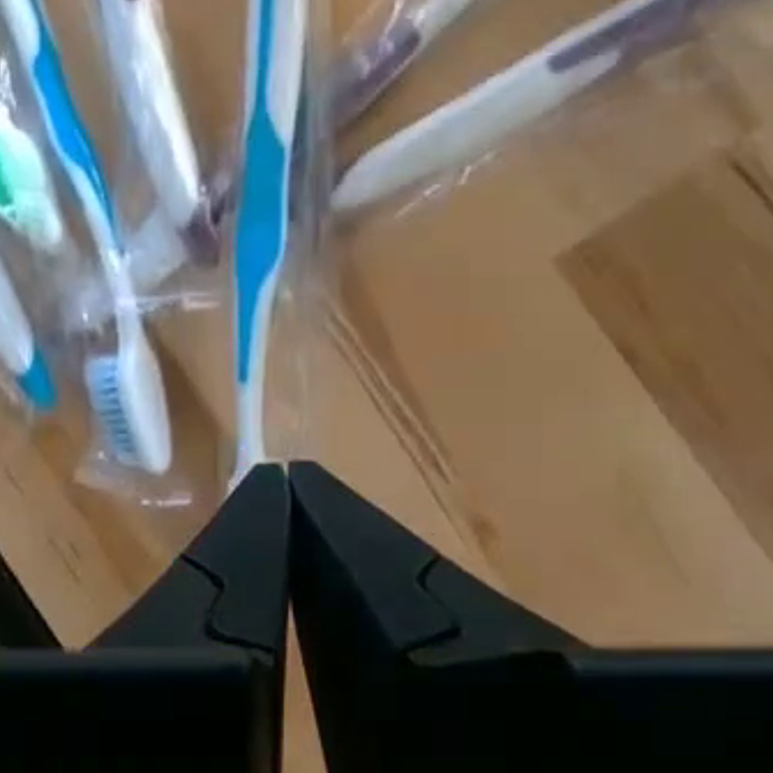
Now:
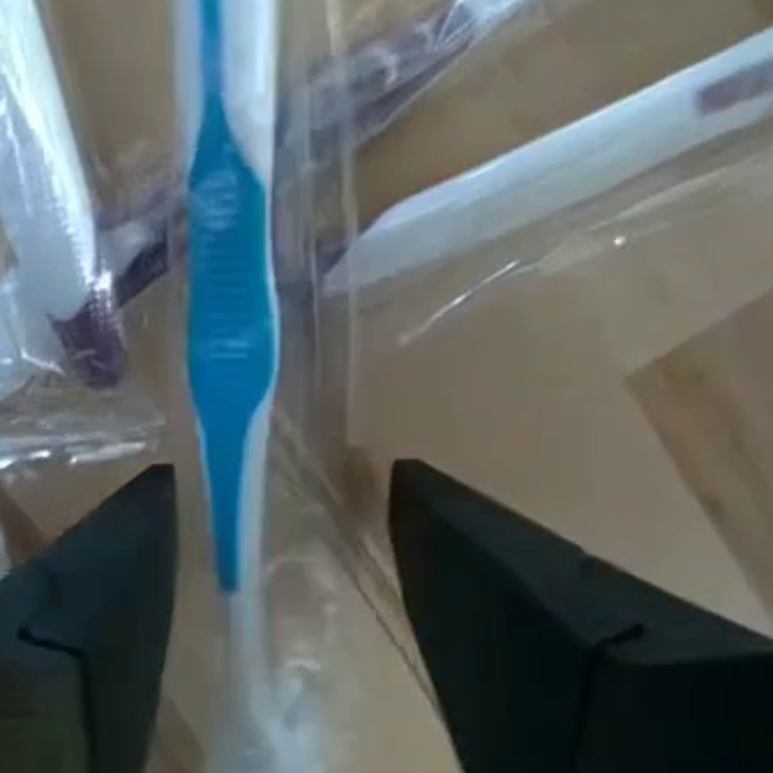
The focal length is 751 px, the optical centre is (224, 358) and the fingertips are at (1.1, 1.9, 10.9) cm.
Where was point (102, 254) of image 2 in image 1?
[203, 192]
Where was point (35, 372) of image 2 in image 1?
[169, 258]
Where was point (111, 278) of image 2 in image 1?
[209, 204]
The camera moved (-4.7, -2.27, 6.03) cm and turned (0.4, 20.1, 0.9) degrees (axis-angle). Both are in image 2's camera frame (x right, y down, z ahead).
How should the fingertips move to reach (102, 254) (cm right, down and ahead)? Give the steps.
In image 1: (203, 192)
Lens distortion: small
Corrected for the turn = (203, 192) rotated by (-0.4, -20.1, -0.9) degrees = (-78, 188)
Shift in x = -78 - 102 = -180 px
Pixels from centre = -78 - 224 = -302 px
Depth = (focal length · move right - pixels from centre · move ahead) / shift = (751 · (-4.7) - (-302) · 6.03) / (-180) = (-3529.7 - (-1821.06)) / (-180) = -1708.64 / (-180) = 9.5 cm
Right of the camera = (x - centre x) · depth / focal length = (102 - 224) · 9.5 / 751 = -1.5 cm
Down from the camera = (y - centre y) · depth / focal length = (254 - 358) · 9.5 / 751 = -1.3 cm
Offset = (right, down, depth) - fingertips = (-1.5, -1.3, 9.5) - (1.1, 1.9, 10.9) = (-2.6, -3.2, -1.4) cm
Would the fingertips close on that exact spot? no
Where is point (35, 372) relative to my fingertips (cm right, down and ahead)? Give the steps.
In image 1: (169, 258)
Lens distortion: small
Corrected for the turn = (169, 258) rotated by (-0.4, -20.1, -0.9) degrees = (-116, 257)
Shift in x = -116 - 35 = -151 px
Pixels from centre = -116 - 224 = -340 px
Depth = (focal length · move right - pixels from centre · move ahead) / shift = (751 · (-4.7) - (-340) · 6.03) / (-151) = (-3529.7 - (-2050.2)) / (-151) = -1479.5 / (-151) = 9.8 cm
Right of the camera = (x - centre x) · depth / focal length = (35 - 224) · 9.8 / 751 = -2.5 cm
Down from the camera = (y - centre y) · depth / focal length = (372 - 358) · 9.8 / 751 = 0.2 cm
Offset = (right, down, depth) - fingertips = (-2.5, 0.2, 9.8) - (1.1, 1.9, 10.9) = (-3.6, -1.7, -1.1) cm
Would the fingertips close on that exact spot? no
